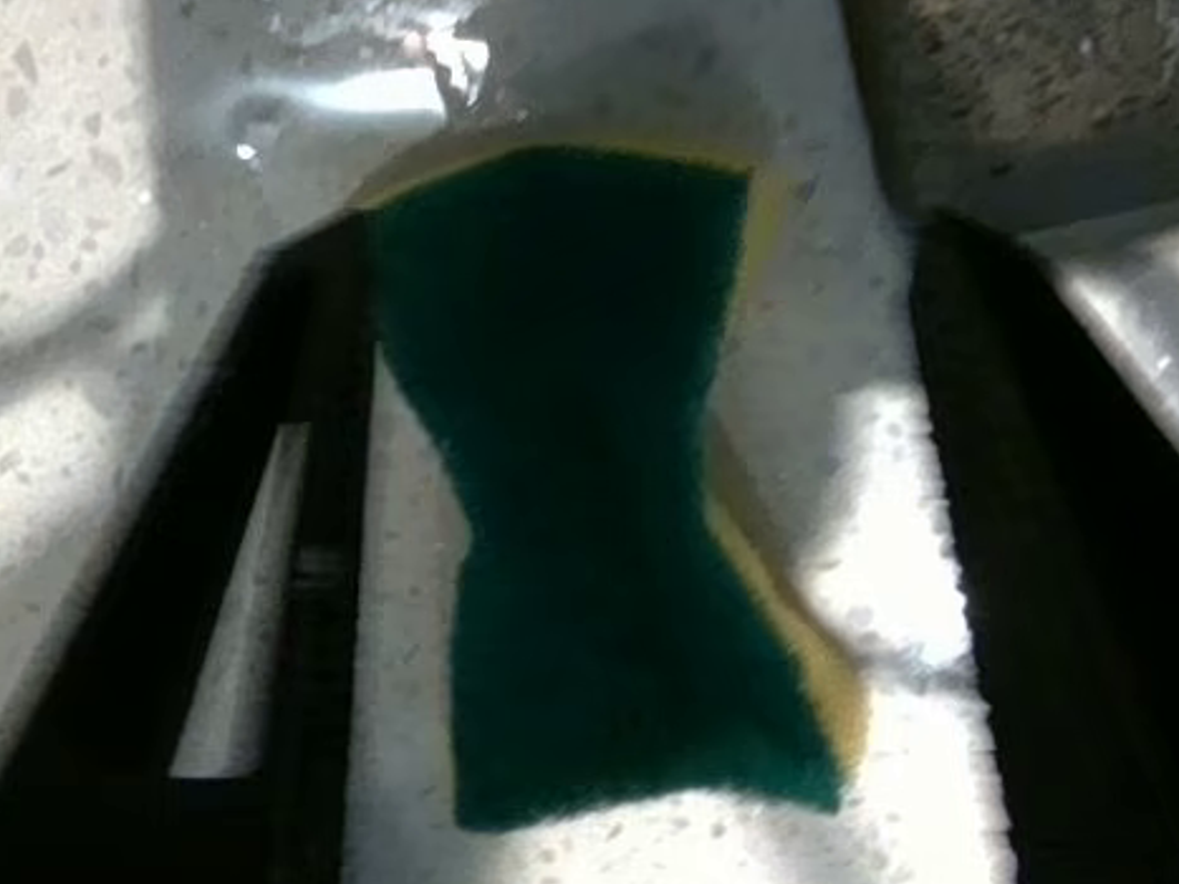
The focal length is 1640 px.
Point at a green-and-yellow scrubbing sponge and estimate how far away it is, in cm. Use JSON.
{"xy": [645, 670], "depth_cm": 21.1}
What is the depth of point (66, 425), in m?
0.235
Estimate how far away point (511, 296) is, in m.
0.202
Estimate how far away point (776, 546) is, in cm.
22.8
